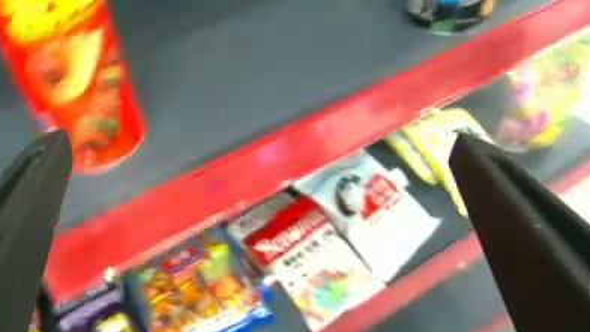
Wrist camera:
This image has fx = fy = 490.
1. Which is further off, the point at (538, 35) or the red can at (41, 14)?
The point at (538, 35).
